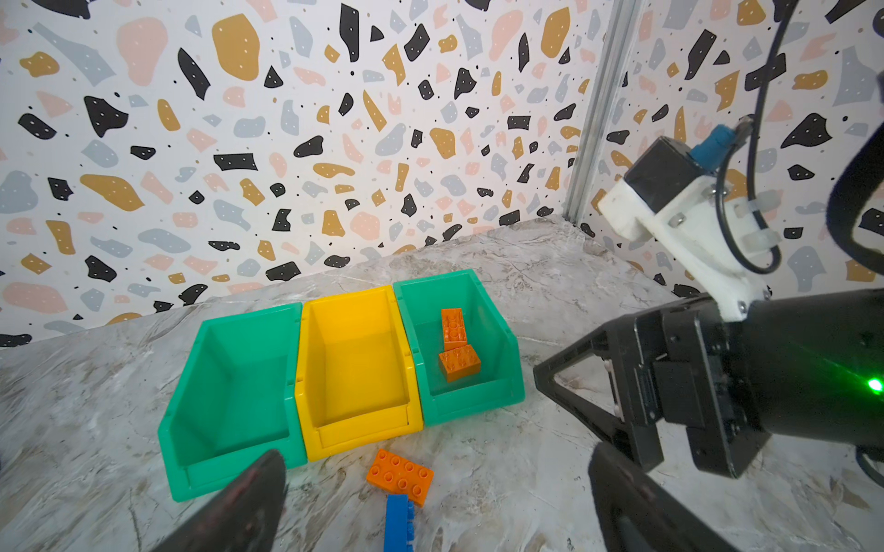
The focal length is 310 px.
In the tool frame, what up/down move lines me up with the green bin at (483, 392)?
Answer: down: 17.0 centimeters
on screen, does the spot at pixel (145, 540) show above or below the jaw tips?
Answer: below
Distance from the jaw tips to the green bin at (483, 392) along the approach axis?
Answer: 20.1 centimeters
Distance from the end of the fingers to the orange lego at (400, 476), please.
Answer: 25.8 centimeters
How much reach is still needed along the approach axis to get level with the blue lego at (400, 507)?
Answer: 10.2 centimeters
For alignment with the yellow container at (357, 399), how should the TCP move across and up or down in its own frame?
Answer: left: 9.9 centimeters / down: 20.4 centimeters
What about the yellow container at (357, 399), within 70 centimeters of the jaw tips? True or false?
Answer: true
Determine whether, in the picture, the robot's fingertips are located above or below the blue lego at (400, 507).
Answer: above
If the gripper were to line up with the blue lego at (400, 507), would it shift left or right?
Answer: left
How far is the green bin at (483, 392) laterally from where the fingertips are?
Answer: right: 5.3 centimeters
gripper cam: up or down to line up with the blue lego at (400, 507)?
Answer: down
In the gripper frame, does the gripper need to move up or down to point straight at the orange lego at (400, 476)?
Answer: down
